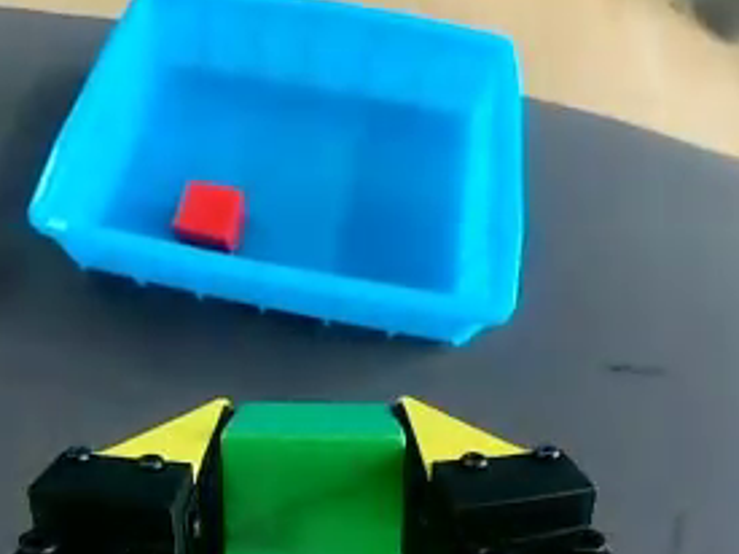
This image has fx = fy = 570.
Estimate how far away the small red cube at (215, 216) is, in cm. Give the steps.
Real size ~ 3.4 cm
Endpoints: (178, 209), (241, 222)
Size in the image = sqrt((241 - 178)**2 + (222 - 209)**2) = 64 px
Depth = focal length * real size / size in the image = 570 * 3.4 / 64 = 30.3 cm
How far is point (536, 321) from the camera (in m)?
0.306
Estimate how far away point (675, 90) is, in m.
1.376
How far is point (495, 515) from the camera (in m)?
0.072
